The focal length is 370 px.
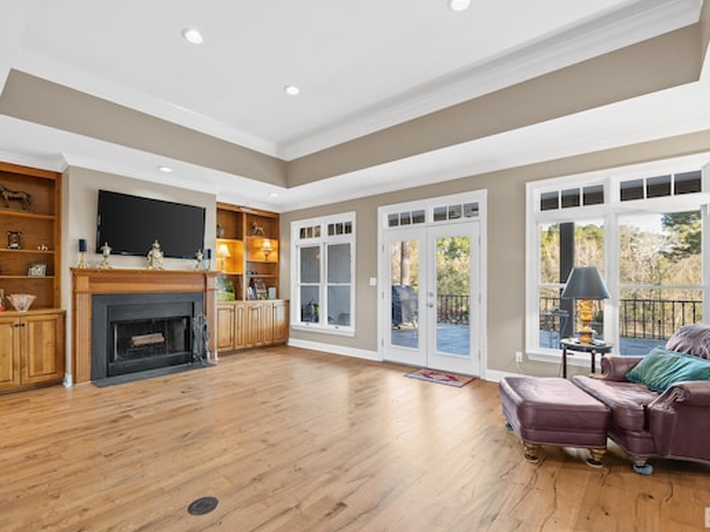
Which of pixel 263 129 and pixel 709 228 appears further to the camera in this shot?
pixel 263 129

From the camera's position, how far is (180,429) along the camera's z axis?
3.18 meters

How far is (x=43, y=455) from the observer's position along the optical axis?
107 inches

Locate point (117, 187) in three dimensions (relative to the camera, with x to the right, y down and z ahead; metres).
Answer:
(-3.23, -1.06, 5.02)

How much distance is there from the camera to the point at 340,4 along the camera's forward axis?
2.93 meters

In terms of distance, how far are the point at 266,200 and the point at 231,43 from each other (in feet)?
12.1

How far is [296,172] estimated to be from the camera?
5.94 metres

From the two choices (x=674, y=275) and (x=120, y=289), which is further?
(x=120, y=289)

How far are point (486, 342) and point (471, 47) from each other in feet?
11.1

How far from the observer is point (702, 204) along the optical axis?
11.7 feet

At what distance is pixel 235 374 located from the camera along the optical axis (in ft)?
16.6

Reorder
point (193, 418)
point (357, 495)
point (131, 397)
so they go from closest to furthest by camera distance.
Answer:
point (357, 495) < point (193, 418) < point (131, 397)

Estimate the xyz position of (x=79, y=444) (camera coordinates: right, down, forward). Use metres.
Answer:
(-2.19, 1.42, 2.89)

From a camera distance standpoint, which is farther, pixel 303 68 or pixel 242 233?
pixel 242 233

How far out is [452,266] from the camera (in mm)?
5215

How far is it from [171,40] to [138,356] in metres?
4.08

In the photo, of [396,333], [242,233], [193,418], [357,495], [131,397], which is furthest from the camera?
[242,233]

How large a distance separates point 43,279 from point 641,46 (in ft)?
23.2

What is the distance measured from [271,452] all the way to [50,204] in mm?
4692

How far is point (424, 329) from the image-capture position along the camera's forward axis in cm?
545

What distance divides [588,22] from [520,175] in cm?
172

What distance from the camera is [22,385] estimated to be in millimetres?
4307

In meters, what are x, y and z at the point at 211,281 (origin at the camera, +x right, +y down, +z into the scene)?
(-2.32, 0.25, 5.91)
